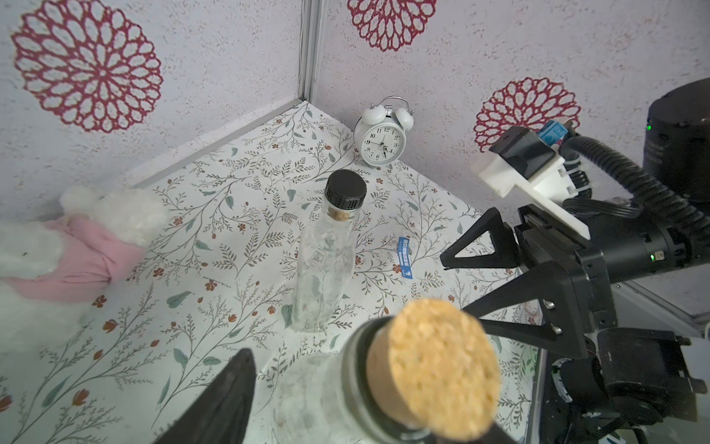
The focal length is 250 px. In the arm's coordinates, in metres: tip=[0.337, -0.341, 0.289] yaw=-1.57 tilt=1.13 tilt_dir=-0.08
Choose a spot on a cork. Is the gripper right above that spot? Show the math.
Cork: pixel (434, 365)
Spot straight below the gripper: (302, 404)
Offset right in the image ≈ 0.011 m
Offset up in the image ≈ -0.009 m (measured parallel to the ground, though from here the point appears above the landing spot)
Image right, in the arm's axes = (cos(yaw), sin(yaw)) = (cos(-1.57), sin(-1.57)) = (0.001, -1.000)
Image up, in the arm's axes = (-sin(yaw), cos(yaw)) = (1.000, 0.001)
Move = offset right · image right + offset up · image up = 0.011 · (0.001, -1.000) + (-0.009) · (1.000, 0.001) = (-0.009, -0.011) m
Goal = tip + move = (0.337, -0.341) + (-0.009, -0.011) = (0.328, -0.352) m
Distance to move = √((-0.009)² + (-0.011)²) = 0.014 m
Lined up (within 0.02 m)? 0.014 < 0.02, so yes
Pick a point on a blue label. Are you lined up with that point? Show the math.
Blue label: pixel (405, 256)
Spot straight below the gripper: (302, 404)
Offset right in the image ≈ 0.172 m
Offset up in the image ≈ 0.213 m
Image right, in the arm's axes = (cos(yaw), sin(yaw)) = (cos(-1.57), sin(-1.57)) = (0.001, -1.000)
Image up, in the arm's axes = (-sin(yaw), cos(yaw)) = (1.000, 0.001)
Move = offset right · image right + offset up · image up = 0.172 · (0.001, -1.000) + 0.213 · (1.000, 0.001) = (0.213, -0.172) m
Goal = tip + move = (0.337, -0.341) + (0.213, -0.172) = (0.550, -0.513) m
Distance to move = √(0.213² + (-0.172)²) = 0.274 m
Lined up (within 0.02 m)? 0.274 ≥ 0.02, so no
